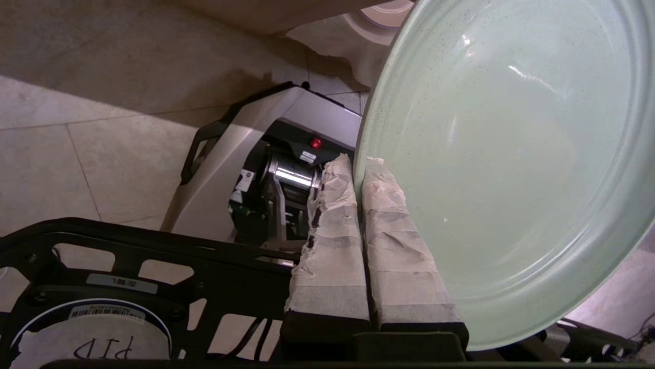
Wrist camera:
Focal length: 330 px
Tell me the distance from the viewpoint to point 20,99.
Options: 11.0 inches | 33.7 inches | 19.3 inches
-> 33.7 inches
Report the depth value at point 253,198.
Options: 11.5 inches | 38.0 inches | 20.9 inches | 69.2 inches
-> 38.0 inches
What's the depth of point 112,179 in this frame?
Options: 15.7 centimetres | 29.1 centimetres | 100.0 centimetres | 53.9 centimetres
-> 100.0 centimetres
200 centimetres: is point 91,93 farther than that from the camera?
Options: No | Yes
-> No
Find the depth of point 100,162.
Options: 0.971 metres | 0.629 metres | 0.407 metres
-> 0.971 metres
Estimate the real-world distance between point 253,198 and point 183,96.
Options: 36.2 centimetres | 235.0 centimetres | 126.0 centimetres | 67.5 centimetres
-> 36.2 centimetres
